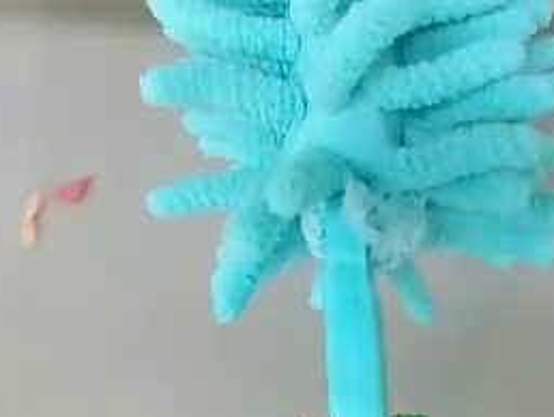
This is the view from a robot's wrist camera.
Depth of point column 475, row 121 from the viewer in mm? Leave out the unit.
136
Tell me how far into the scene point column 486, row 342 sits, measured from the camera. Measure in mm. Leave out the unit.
369
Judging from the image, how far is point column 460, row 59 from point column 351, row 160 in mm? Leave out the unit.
26
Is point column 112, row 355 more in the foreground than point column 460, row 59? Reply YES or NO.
NO
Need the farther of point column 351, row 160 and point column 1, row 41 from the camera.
point column 1, row 41
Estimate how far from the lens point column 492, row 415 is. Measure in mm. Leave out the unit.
367
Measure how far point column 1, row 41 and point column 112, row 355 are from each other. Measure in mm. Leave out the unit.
192
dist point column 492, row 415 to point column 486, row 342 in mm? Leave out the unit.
37
